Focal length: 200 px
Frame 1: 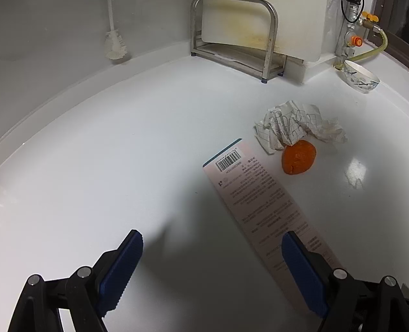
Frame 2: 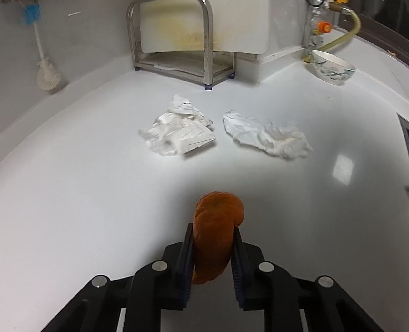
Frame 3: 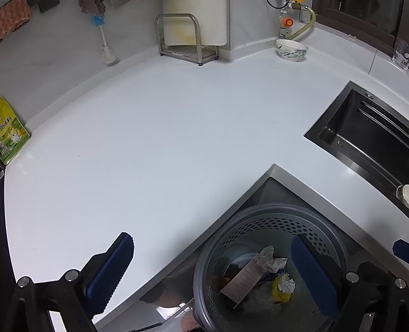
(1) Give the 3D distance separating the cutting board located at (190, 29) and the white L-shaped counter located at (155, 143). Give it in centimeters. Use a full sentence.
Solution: The cutting board located at (190, 29) and the white L-shaped counter located at (155, 143) are 39.3 centimeters apart.
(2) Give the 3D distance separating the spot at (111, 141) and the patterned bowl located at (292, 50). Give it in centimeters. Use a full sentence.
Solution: In the real scene, the spot at (111, 141) and the patterned bowl located at (292, 50) are separated by 58.9 centimeters, point to point.
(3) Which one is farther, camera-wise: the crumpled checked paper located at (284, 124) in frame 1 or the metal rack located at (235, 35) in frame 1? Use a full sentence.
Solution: Between the metal rack located at (235, 35) in frame 1 and the crumpled checked paper located at (284, 124) in frame 1, the one that lies farther from the camera is the metal rack.
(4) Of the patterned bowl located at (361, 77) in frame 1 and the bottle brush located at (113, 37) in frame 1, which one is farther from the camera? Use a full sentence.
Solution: Comparing the bottle brush located at (113, 37) in frame 1 with the patterned bowl located at (361, 77) in frame 1, the object at greater depth is the patterned bowl.
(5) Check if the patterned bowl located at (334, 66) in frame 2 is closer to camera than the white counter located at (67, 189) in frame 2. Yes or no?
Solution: No.
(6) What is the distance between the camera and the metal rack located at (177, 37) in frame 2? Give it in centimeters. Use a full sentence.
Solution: The z-distance from the camera to the metal rack located at (177, 37) in frame 2 is 28.8 centimeters.
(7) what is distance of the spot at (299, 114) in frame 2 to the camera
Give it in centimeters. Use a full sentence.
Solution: In camera coordinates, the spot at (299, 114) in frame 2 has a depth of 26.7 centimeters.
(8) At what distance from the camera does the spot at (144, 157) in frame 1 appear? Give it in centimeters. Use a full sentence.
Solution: The image puts the spot at (144, 157) in frame 1 at a depth of 22.9 centimeters.
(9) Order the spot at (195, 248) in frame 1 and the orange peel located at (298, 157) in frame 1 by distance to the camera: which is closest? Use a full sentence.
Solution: In the comparison between the spot at (195, 248) in frame 1 and the orange peel located at (298, 157) in frame 1, the closer to the camera is the spot at (195, 248) in frame 1.
